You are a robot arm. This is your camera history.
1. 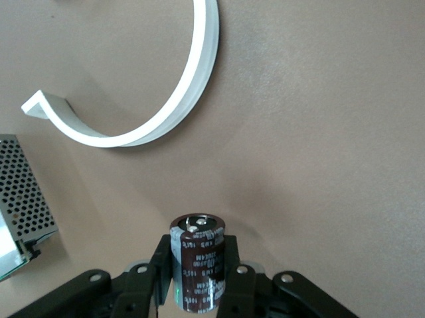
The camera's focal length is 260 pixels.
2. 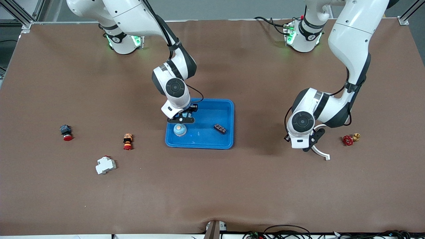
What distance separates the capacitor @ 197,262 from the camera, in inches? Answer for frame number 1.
5.0 inches.
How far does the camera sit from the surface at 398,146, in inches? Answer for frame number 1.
5.7 inches.
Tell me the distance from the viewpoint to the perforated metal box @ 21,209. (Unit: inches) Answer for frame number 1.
8.9 inches.
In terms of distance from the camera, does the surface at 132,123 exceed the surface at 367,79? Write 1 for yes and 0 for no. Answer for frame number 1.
1
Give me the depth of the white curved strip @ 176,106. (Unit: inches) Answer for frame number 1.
6.5 inches.
